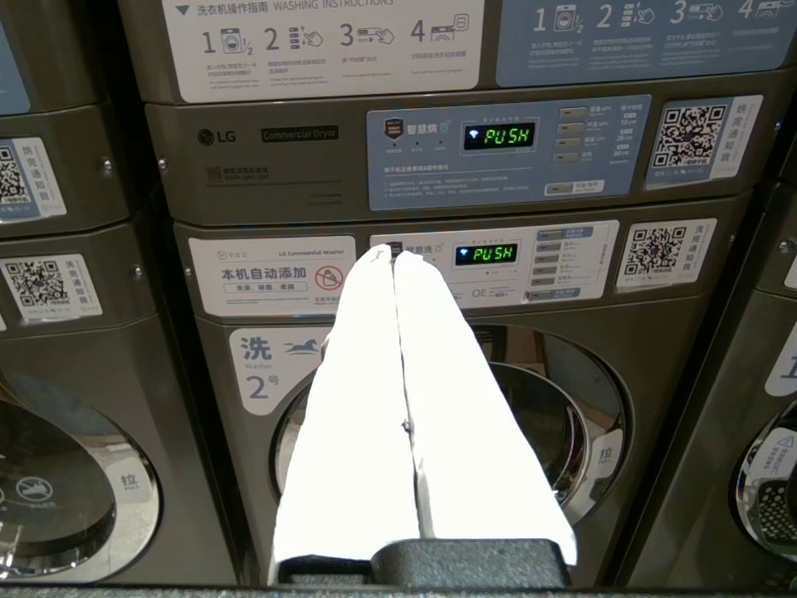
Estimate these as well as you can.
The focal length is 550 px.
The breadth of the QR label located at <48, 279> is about 0.10 metres.
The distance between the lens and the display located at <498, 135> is 0.55 metres.
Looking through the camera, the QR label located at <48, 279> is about 0.65 metres away.
